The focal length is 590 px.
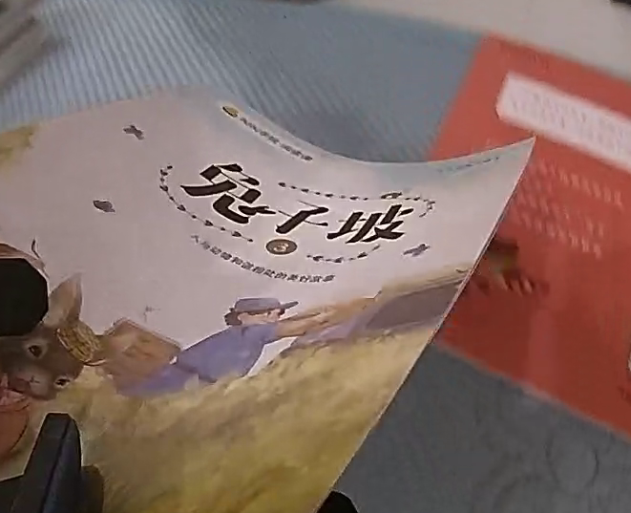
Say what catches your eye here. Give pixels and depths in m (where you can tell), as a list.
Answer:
- illustrated paperback [248,268]
- red book [592,261]: 0.233 m

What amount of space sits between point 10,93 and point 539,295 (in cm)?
30.8

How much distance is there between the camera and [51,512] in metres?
0.07

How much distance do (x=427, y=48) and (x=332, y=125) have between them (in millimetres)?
91

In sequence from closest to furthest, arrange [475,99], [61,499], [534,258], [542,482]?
[61,499] < [542,482] < [534,258] < [475,99]

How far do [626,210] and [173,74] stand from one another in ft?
0.81

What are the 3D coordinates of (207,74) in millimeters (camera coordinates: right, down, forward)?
(-56, -101, 309)

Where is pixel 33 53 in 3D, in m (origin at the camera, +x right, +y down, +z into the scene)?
(-0.177, -0.137, 0.337)

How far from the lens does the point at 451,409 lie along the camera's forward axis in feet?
0.65

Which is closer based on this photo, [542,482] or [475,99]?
[542,482]

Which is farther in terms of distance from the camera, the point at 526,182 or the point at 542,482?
the point at 526,182

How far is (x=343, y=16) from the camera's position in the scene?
343mm

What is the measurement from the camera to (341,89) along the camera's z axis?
29.8 centimetres

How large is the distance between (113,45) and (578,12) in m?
0.32

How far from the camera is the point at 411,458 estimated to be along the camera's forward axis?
0.614ft

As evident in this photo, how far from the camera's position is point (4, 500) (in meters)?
0.07

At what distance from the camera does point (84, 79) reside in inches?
12.34

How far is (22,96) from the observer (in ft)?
1.01
